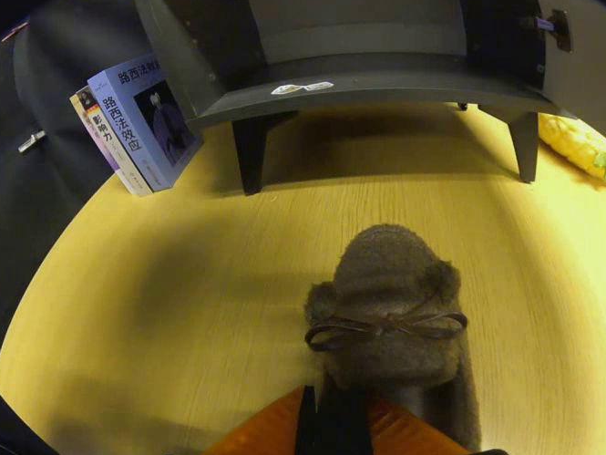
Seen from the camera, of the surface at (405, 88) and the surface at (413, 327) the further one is the surface at (405, 88).
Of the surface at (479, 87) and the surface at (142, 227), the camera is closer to the surface at (479, 87).
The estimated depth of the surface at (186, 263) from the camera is 285 mm.
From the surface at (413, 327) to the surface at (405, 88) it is 206 mm.
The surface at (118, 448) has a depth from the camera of 155 mm.
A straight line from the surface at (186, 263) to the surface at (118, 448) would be 227 mm long.
